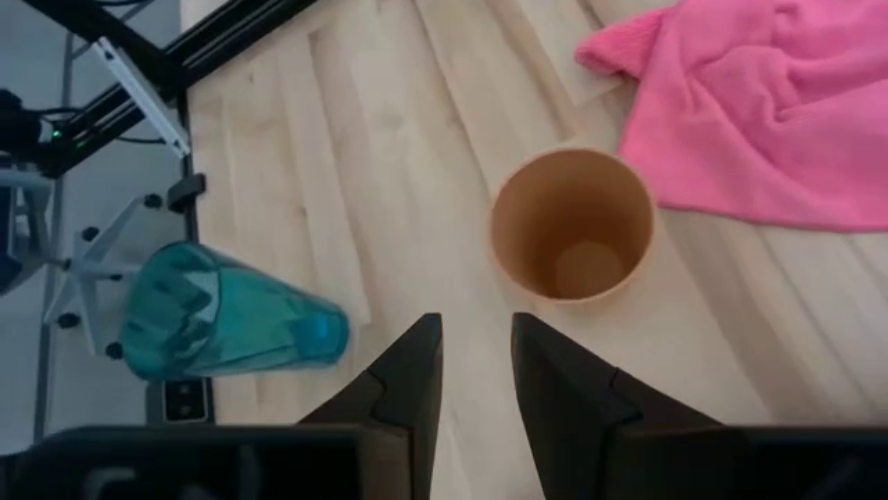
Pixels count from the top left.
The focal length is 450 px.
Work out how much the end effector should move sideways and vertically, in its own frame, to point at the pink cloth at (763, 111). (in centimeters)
20.8 cm to the right; 4.1 cm up.
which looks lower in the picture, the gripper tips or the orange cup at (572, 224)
The gripper tips.
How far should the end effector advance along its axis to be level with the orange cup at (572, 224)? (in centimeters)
20.9 cm.
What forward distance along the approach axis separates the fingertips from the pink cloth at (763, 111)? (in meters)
0.221 m.
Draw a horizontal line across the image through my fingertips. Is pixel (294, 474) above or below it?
Below.
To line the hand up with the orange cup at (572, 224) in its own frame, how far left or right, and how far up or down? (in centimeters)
8.2 cm to the right; 3.5 cm down.
